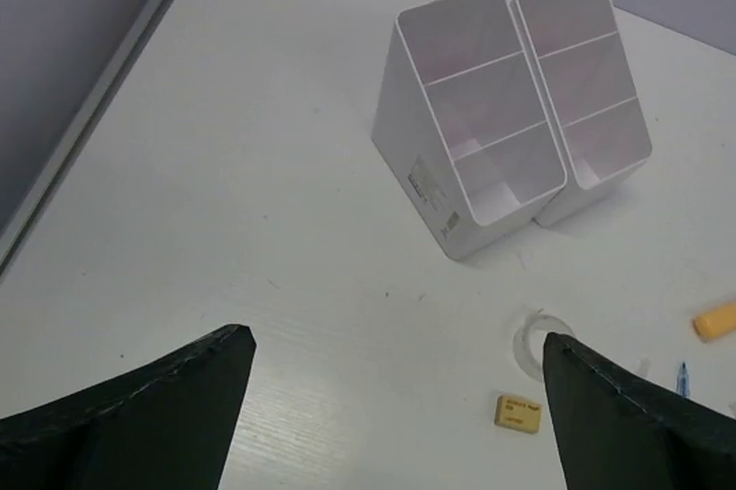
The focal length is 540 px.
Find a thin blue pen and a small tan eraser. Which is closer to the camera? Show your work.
Thin blue pen: at (683, 371), depth ≈ 46.7 cm
Small tan eraser: at (518, 413), depth ≈ 41.1 cm
Depths: 41.1 < 46.7
Answer: small tan eraser
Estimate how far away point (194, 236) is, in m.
0.413
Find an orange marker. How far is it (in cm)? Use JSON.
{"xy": [722, 320], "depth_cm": 47.7}
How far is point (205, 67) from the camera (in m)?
0.468
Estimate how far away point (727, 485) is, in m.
0.062
